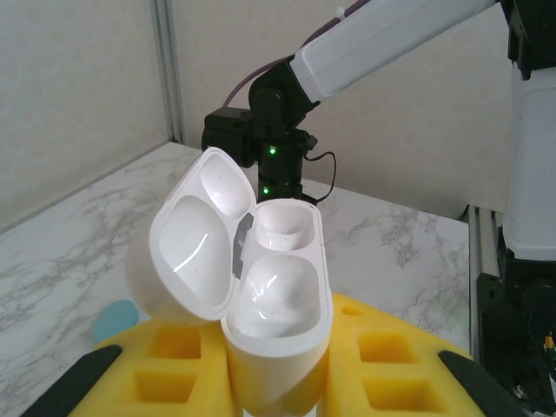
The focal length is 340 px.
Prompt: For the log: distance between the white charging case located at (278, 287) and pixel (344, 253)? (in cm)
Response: ~50.3 centimeters

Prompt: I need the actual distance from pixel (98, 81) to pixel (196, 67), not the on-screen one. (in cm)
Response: ~23.3 centimeters

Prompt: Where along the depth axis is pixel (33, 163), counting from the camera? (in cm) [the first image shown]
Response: ~60.4 centimeters

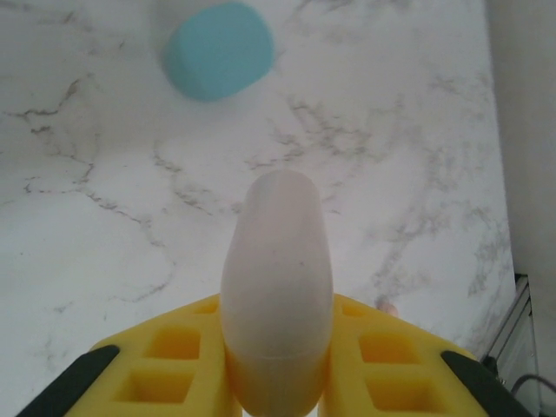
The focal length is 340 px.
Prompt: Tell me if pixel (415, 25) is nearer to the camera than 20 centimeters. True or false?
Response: False

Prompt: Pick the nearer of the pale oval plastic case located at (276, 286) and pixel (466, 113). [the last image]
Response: The pale oval plastic case located at (276, 286)

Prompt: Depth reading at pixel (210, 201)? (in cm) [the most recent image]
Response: ~19.1 centimeters

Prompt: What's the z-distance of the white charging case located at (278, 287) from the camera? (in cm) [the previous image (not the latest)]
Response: ~7.3 centimeters

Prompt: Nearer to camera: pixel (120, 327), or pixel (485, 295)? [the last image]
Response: Pixel (120, 327)

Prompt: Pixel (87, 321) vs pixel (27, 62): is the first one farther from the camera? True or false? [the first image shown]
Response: False

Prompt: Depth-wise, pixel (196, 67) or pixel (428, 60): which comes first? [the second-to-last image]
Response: Pixel (428, 60)

